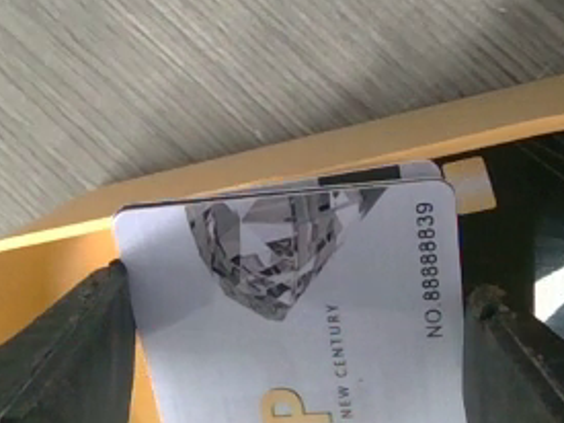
Which of the two, the spot at pixel (519,231) or the spot at pixel (99,196), is further from the camera?
Options: the spot at pixel (519,231) | the spot at pixel (99,196)
Answer: the spot at pixel (99,196)
Say whether the spot at pixel (214,224) sits closer to the lens than the spot at pixel (165,89) does.
Options: Yes | No
Answer: Yes
Find the depth of the spot at pixel (181,77).
Options: 37.6 cm | 20.4 cm
Answer: 20.4 cm
